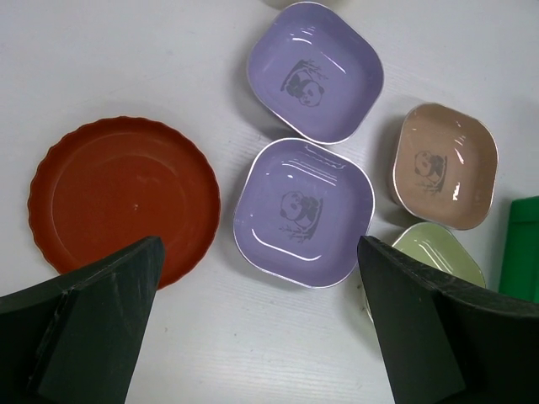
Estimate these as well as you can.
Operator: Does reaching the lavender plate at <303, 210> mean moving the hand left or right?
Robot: Right.
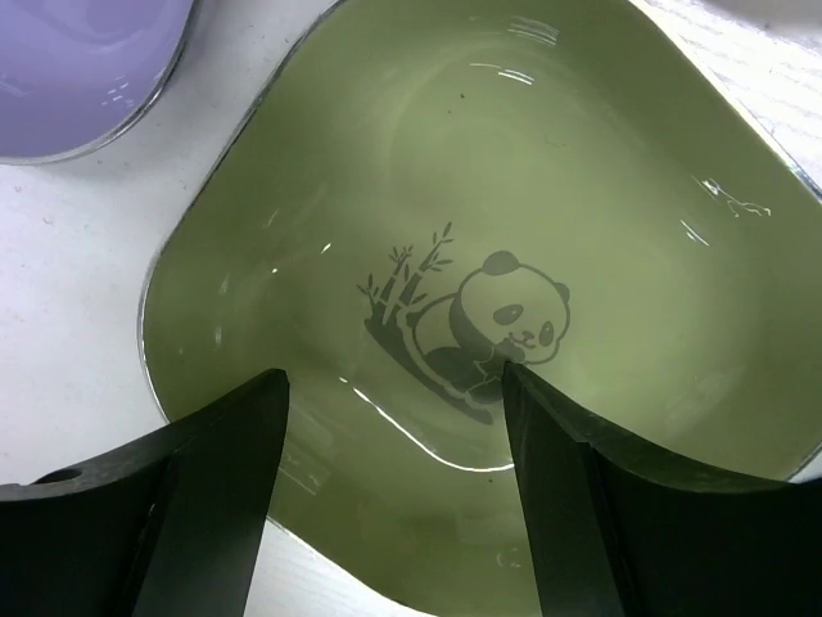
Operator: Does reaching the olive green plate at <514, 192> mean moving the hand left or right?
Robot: Right.
